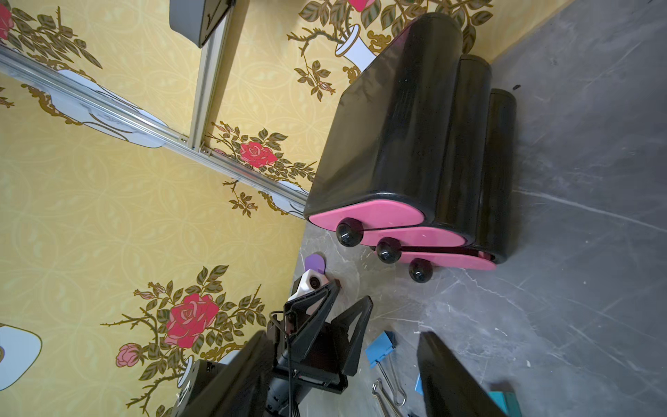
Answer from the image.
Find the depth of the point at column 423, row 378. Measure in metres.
0.089 m.
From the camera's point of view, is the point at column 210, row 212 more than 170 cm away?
No.
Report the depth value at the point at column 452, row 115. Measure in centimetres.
23.4 cm.
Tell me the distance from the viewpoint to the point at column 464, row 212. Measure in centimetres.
20.6 cm.
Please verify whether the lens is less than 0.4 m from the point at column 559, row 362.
Yes.
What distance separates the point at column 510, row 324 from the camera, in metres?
0.234 m.
